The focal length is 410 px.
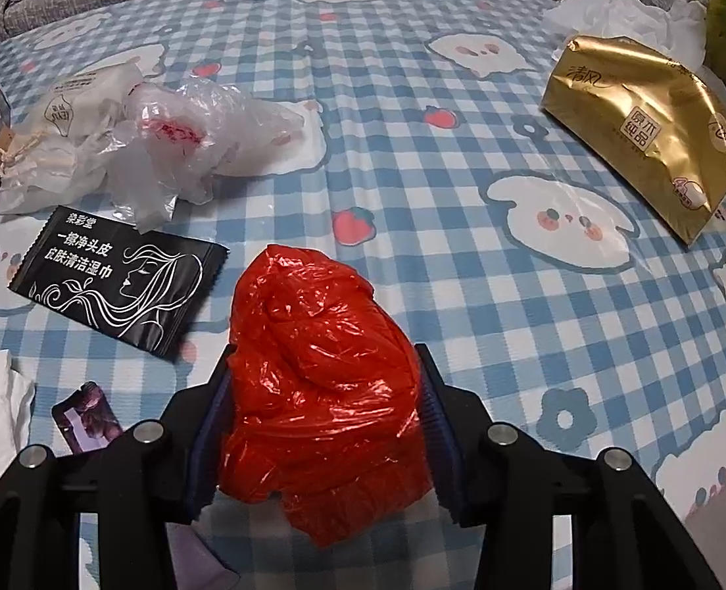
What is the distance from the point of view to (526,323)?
0.181 meters

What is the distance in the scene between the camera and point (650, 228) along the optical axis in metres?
0.223

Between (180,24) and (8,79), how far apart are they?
21.3 centimetres

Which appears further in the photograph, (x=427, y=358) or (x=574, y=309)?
(x=574, y=309)

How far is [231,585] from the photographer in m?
0.115

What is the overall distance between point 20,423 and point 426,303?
19.6 centimetres

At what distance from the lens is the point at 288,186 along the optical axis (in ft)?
0.683

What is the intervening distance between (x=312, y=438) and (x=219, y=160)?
14.3 centimetres

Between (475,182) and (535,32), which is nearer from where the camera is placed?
(475,182)

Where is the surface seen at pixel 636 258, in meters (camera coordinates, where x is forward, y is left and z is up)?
(0.209, -0.170, 0.018)

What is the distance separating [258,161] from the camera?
0.216 meters

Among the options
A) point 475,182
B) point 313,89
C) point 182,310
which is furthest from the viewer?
point 313,89

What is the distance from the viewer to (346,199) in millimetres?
207

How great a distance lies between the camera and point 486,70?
0.964ft

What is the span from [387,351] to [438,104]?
220mm

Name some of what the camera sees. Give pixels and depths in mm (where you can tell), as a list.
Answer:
- clear bag (189, 144)
- gold tissue pack (649, 118): 206 mm
- crumpled red plastic bag (320, 387): 99 mm
- black wipes packet (123, 282): 168 mm

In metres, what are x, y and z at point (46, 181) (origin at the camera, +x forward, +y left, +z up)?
(0.174, 0.181, 0.062)

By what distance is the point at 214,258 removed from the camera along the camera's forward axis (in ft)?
0.585
